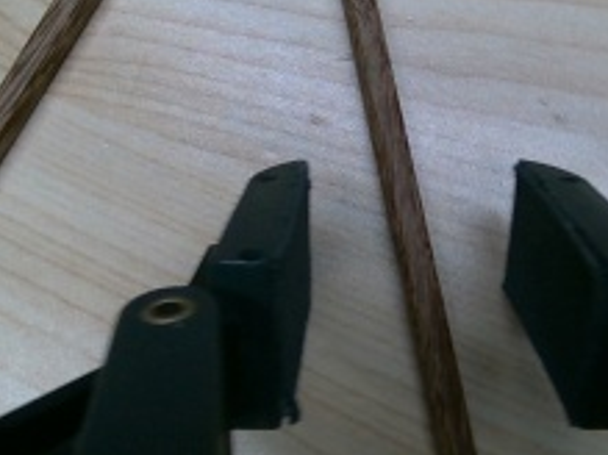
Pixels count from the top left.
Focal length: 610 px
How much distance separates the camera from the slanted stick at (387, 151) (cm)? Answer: 11.6
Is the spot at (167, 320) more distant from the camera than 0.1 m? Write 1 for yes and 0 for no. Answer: 0
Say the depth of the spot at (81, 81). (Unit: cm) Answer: 12.7
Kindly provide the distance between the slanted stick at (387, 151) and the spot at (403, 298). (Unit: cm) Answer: 2.9
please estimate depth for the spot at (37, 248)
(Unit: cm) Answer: 12.0
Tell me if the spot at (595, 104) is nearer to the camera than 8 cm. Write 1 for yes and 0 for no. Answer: 0
